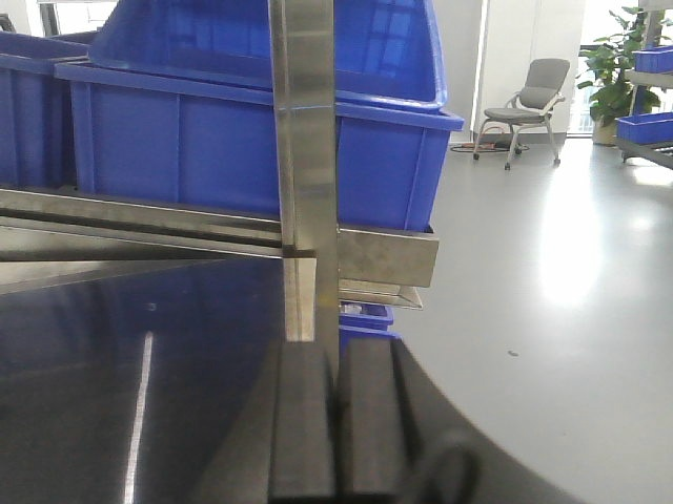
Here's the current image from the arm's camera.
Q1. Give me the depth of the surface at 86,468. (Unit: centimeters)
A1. About 30.6cm.

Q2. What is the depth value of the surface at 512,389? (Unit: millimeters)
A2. 1570mm or so.

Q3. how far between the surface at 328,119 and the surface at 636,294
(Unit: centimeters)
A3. Estimated: 205.9cm.

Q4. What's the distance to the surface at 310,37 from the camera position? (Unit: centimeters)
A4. It's 51.1cm away.

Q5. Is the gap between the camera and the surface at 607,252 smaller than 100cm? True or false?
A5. False.

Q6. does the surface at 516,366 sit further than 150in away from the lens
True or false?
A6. False.

